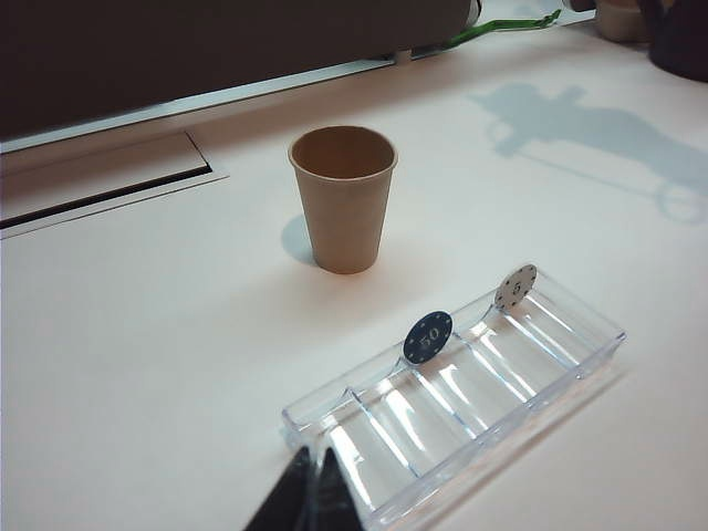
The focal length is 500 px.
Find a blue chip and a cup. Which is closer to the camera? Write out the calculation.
Blue chip: at (428, 334), depth ≈ 30.8 cm
Cup: at (343, 163), depth ≈ 37.9 cm
Compare the depths: 30.8 < 37.9
Closer to the camera: blue chip
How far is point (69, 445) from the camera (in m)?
0.281
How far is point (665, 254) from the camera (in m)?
0.404
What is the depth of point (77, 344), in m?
0.333
